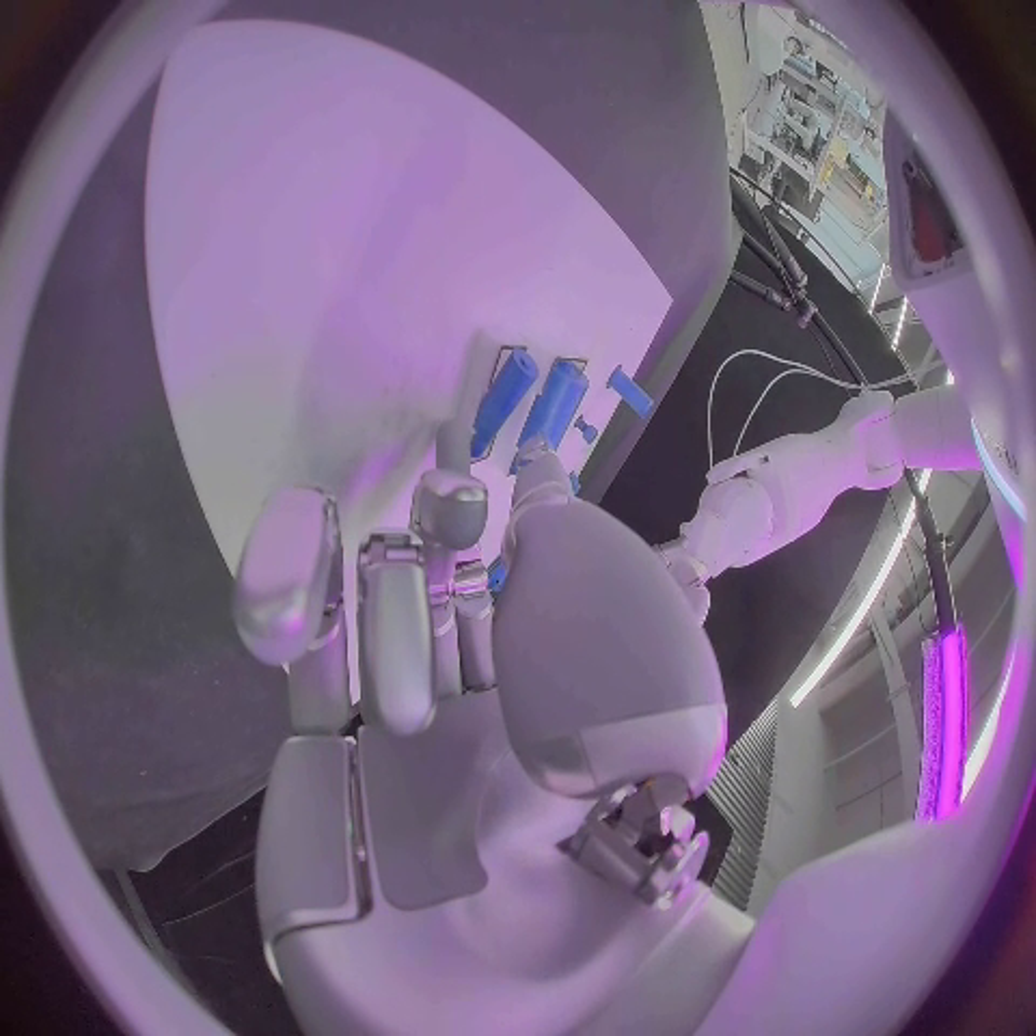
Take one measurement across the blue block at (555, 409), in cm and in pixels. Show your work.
Actual size ≈ 2.3 cm
Edges: (535, 399), (572, 418)
Size in the image = √((572 − 535)² + (418 − 399)²) = 42 px
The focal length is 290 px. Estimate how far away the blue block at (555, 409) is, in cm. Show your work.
Depth = focal length × actual size / size in the image = 290 × 2.3 / 42 = 15.9 cm
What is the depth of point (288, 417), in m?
0.074
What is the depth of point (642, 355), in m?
0.292
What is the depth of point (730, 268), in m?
0.413
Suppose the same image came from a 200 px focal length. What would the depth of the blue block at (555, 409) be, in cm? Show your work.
Depth = focal length × actual size / size in the image = 200 × 2.3 / 42 = 11.0 cm
